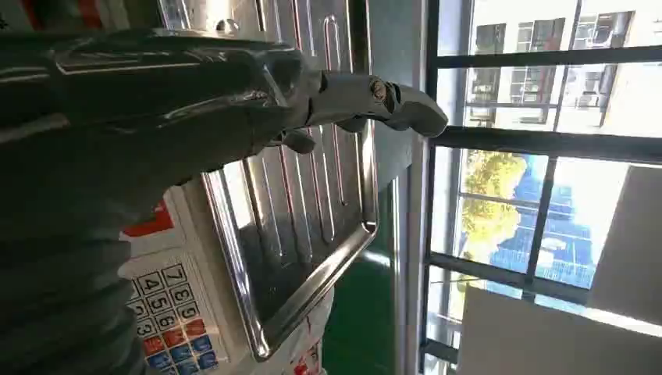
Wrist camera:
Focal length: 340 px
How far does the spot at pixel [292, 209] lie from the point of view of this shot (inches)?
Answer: 12.9
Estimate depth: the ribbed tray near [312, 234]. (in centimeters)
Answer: 36.6
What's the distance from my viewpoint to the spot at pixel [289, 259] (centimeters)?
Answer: 33.4
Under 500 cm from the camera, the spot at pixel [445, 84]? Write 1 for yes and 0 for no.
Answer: 1
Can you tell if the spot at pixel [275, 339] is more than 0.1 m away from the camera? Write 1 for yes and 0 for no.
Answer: 1
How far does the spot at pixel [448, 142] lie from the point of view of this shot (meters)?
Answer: 2.264
